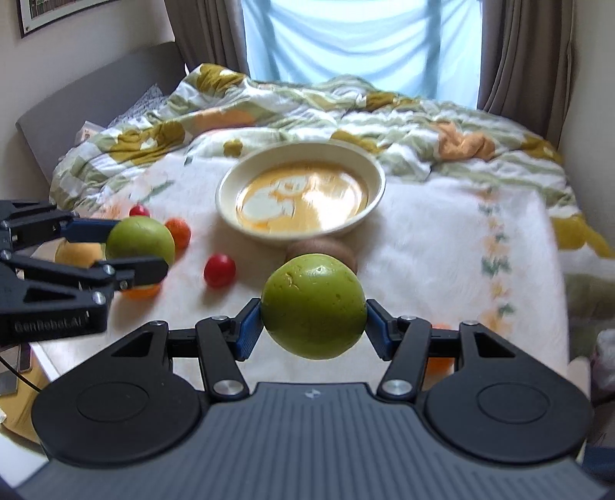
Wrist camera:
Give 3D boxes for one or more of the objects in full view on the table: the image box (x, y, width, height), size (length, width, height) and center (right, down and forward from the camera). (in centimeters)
red tomato: [204, 254, 32, 34], [2.7, 2.5, 2.2], [-8.0, 2.2, 25.9] cm

